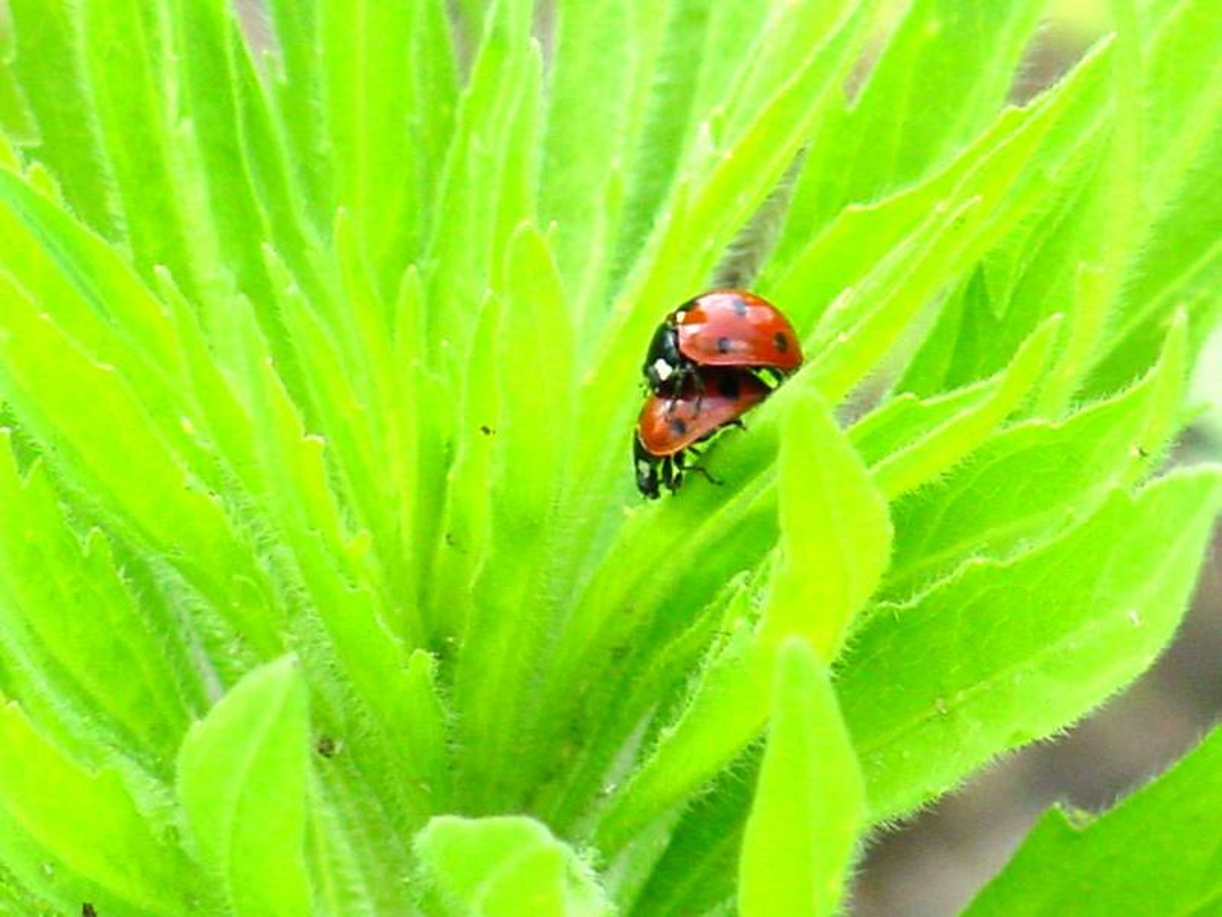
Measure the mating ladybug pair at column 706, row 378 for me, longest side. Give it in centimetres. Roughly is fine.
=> Approximately 1 cm.
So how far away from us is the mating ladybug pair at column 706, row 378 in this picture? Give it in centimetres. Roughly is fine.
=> Approximately 12 cm.
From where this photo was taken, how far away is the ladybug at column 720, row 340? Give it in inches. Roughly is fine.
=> Approximately 5 in.
